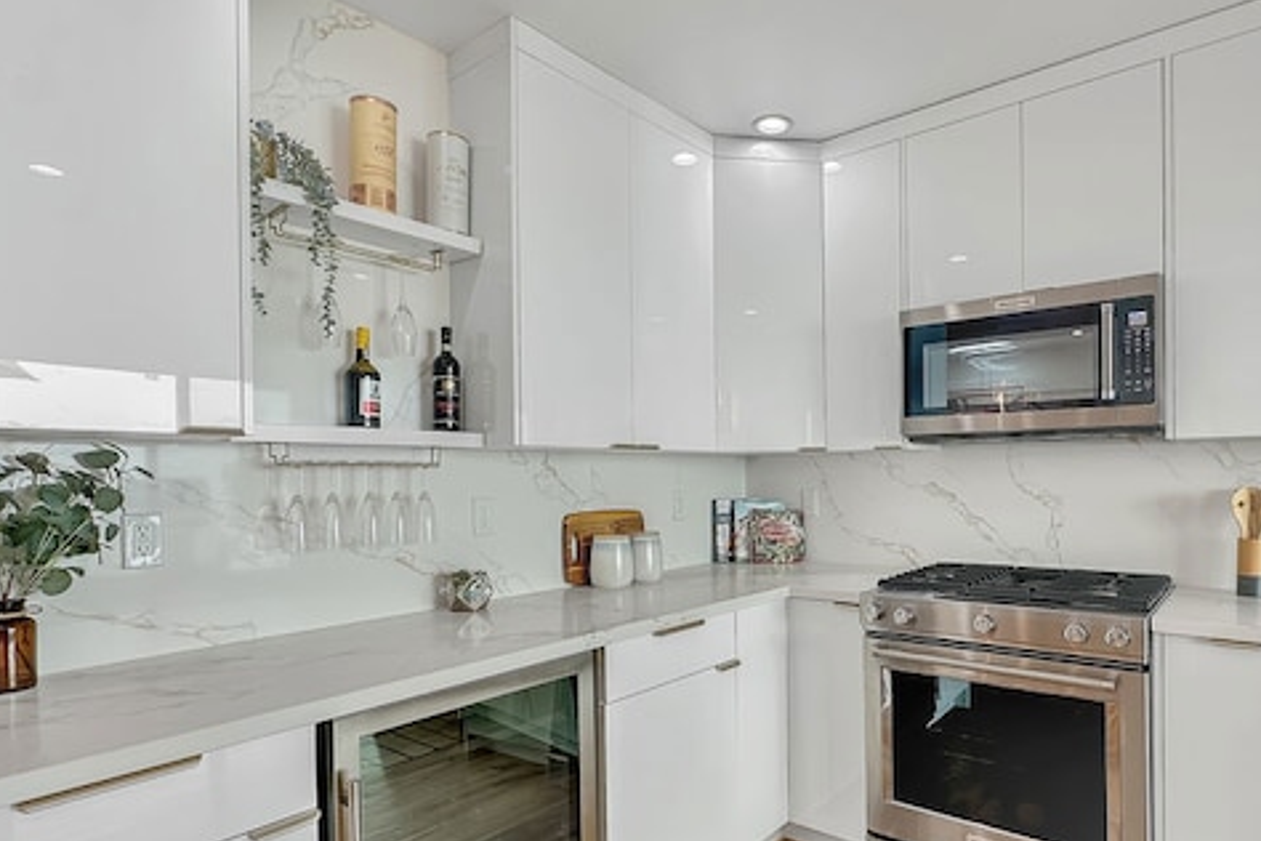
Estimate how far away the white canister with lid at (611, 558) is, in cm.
248.4
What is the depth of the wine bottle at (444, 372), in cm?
209.6
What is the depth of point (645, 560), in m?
2.568
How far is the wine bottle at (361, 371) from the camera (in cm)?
190.7
